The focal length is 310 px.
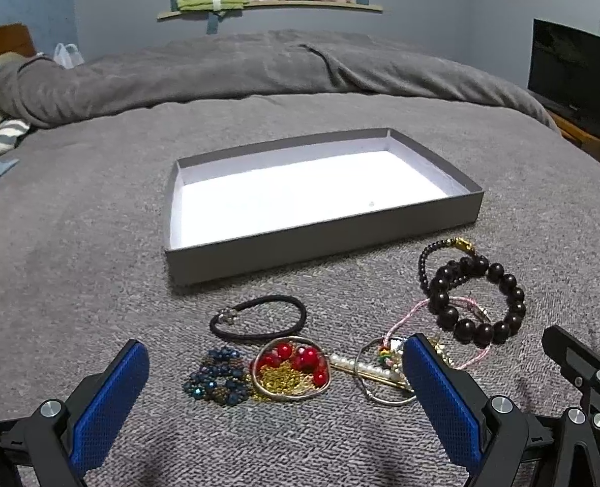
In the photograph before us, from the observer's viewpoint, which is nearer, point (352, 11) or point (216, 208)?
point (216, 208)

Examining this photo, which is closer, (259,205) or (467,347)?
(467,347)

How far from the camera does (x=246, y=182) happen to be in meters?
0.35

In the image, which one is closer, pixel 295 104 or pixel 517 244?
pixel 517 244

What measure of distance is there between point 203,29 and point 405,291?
2.27 m

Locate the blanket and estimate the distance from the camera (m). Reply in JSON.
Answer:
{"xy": [71, 248], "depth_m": 0.265}

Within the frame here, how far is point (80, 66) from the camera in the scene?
88.2 centimetres

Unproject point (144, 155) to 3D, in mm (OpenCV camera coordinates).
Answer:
(-245, -143, 444)

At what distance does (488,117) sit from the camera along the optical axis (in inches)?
24.56

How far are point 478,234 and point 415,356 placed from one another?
0.22 meters

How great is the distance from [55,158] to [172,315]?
546 millimetres

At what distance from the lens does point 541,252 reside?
242mm

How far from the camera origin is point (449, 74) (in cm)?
71.0

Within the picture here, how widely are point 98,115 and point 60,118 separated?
14.9 centimetres

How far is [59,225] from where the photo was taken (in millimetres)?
298

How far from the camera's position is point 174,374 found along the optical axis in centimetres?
16.4

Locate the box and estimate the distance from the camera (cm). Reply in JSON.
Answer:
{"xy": [326, 233], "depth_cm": 23.2}

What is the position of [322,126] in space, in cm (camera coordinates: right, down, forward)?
(4.1, -19.9, 50.7)

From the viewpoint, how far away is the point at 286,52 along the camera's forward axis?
0.72 m
